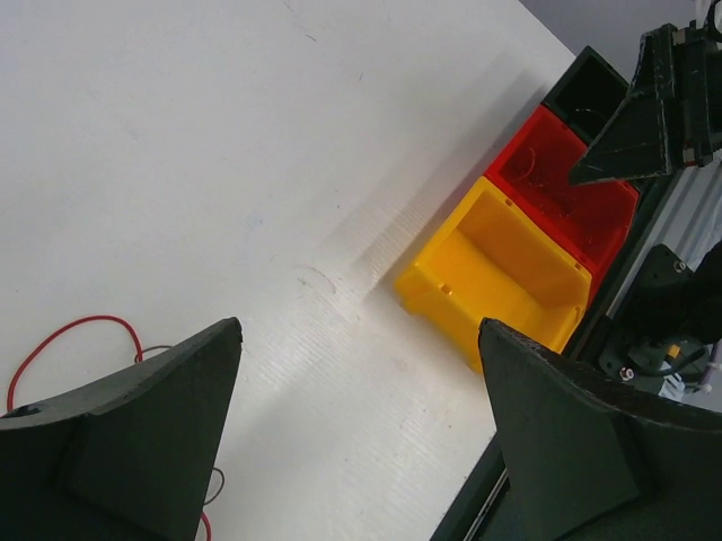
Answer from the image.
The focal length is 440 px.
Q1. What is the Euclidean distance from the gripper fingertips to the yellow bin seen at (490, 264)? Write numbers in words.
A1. fourteen inches

